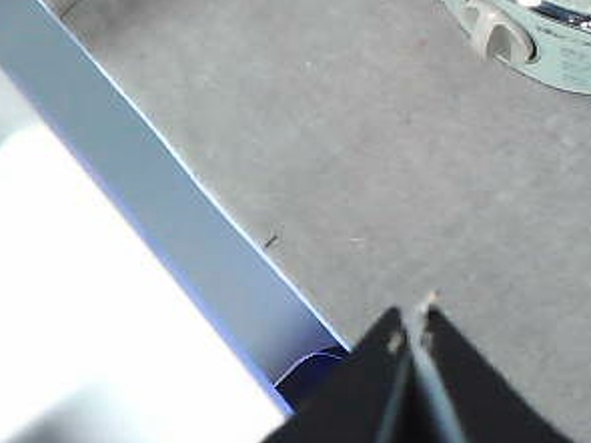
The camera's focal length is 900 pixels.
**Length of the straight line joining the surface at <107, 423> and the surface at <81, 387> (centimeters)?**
2.8 cm

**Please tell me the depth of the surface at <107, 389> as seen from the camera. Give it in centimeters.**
56.2 cm

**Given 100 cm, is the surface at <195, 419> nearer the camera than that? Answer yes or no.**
yes

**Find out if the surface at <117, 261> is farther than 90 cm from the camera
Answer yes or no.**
no

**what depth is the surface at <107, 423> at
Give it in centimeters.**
55.4 cm

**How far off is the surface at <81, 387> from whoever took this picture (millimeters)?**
564 mm

